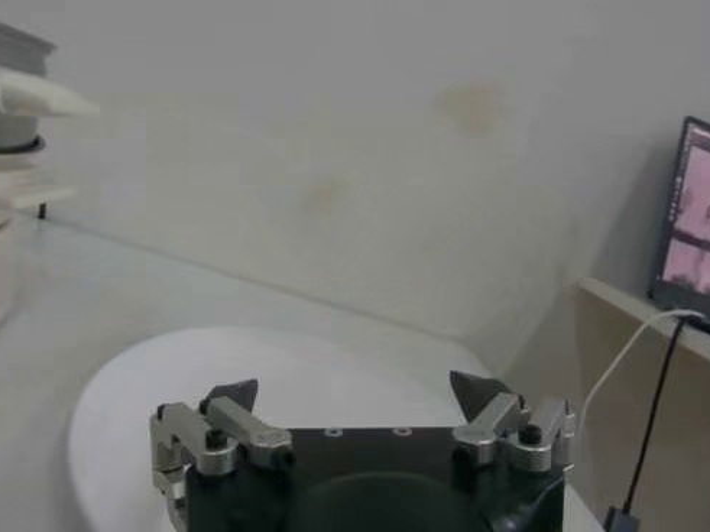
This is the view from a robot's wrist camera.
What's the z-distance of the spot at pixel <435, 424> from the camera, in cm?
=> The spot at pixel <435, 424> sits about 43.7 cm away.
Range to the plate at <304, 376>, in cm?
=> 43.9 cm.
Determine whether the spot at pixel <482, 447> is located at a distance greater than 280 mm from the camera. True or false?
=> False.
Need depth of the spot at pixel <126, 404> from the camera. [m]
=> Roughly 0.311 m from the viewpoint.
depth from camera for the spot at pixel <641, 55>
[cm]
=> Close to 66.1 cm.
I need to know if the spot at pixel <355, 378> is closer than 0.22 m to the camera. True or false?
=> False.
